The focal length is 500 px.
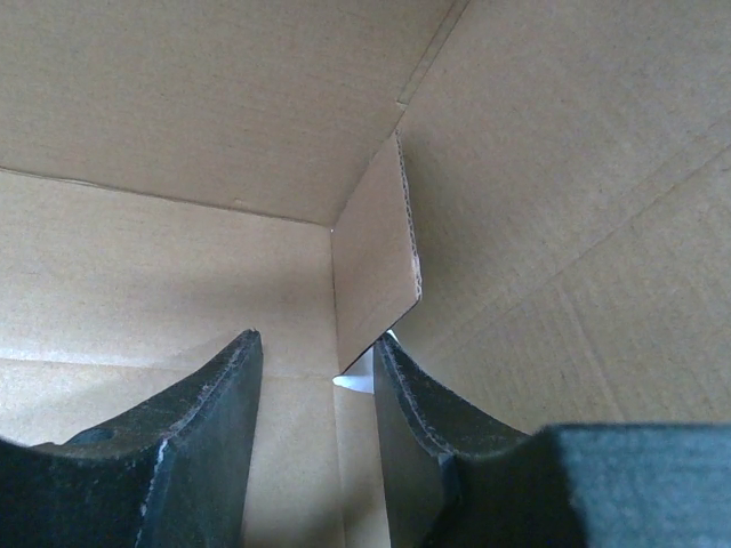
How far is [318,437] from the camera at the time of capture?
0.493 ft

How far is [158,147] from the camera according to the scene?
5.77 inches

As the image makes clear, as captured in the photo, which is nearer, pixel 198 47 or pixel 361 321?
pixel 198 47

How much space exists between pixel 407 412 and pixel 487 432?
16 mm

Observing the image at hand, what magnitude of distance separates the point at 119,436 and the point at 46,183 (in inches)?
4.56

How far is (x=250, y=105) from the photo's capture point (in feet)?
0.45

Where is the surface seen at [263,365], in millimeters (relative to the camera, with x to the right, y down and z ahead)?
(-32, 29, 153)

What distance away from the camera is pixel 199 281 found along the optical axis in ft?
0.52

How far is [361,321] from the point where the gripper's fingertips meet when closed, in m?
0.01

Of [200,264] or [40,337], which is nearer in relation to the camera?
[40,337]

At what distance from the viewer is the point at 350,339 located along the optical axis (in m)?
0.16

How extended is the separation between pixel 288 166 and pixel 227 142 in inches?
0.81

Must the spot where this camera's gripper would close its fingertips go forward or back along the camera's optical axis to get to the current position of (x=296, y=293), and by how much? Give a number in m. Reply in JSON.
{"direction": "forward", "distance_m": 0.021}

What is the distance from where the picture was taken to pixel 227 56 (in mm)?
124

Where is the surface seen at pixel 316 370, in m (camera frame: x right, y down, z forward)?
(-0.016, 0.031, 0.160)

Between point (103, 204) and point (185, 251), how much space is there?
0.099 ft

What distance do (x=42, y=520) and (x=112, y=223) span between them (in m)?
0.13

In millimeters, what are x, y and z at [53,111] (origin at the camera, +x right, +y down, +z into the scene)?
(-87, -45, 133)

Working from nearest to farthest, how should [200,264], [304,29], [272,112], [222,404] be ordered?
[222,404] → [304,29] → [272,112] → [200,264]

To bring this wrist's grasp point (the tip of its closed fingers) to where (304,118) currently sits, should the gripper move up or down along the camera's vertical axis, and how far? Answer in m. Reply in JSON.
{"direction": "up", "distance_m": 0.065}

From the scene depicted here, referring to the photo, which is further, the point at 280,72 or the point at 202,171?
the point at 202,171

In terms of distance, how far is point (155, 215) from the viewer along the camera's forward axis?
0.16 m

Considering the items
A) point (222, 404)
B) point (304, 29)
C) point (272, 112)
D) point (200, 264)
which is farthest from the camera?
point (200, 264)

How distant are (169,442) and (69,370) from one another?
8.3cm

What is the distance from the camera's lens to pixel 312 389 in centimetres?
15.7

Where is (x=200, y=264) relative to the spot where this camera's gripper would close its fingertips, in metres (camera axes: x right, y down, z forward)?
(-0.039, -0.024, 0.011)

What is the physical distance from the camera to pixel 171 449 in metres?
0.07
